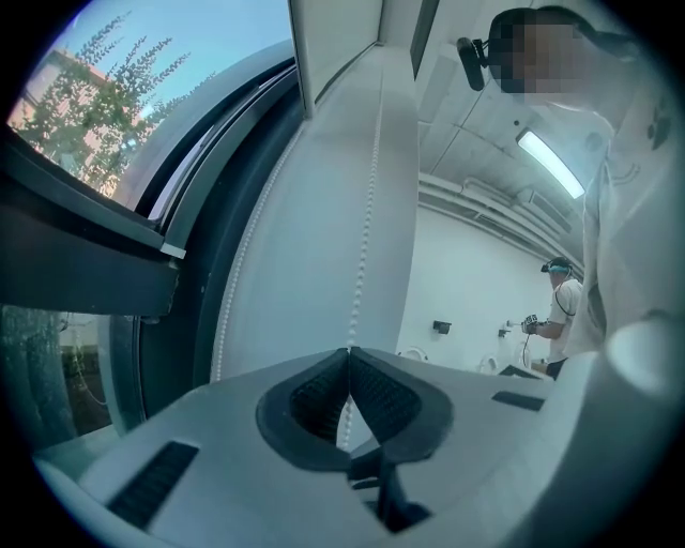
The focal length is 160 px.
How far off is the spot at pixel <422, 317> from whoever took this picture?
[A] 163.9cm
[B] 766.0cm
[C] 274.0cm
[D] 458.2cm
[A]
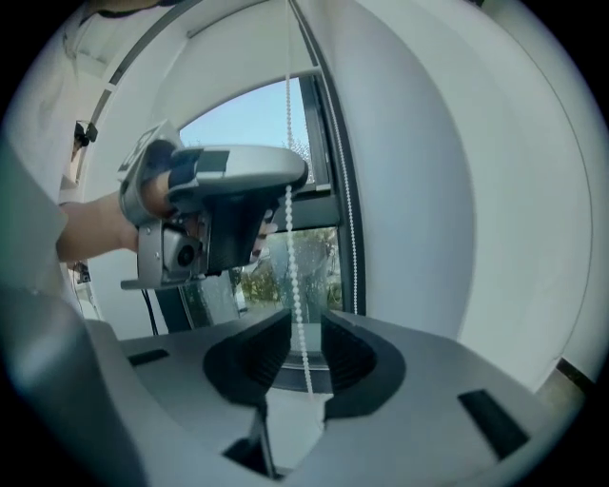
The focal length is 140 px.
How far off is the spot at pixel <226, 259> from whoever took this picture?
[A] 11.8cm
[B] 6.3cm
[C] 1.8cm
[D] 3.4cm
[A]
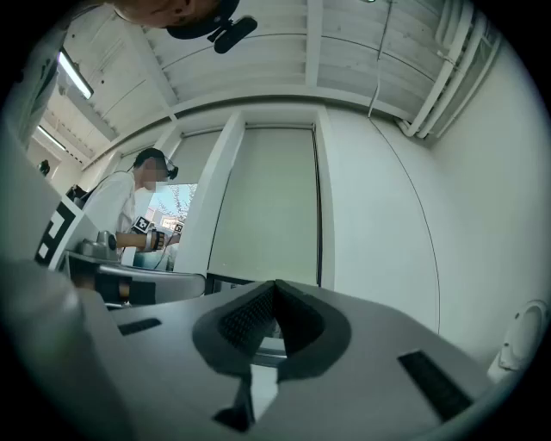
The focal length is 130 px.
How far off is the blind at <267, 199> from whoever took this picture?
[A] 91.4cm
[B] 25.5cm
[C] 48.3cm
[A]
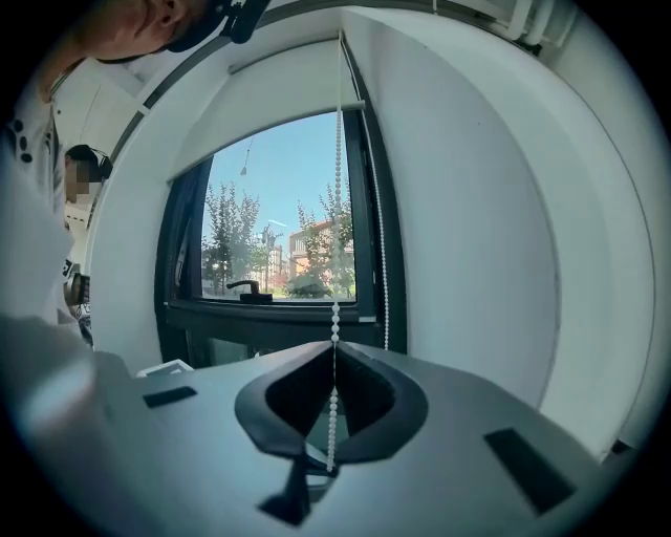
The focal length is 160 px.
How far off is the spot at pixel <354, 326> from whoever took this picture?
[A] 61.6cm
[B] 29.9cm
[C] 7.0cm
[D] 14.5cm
[B]
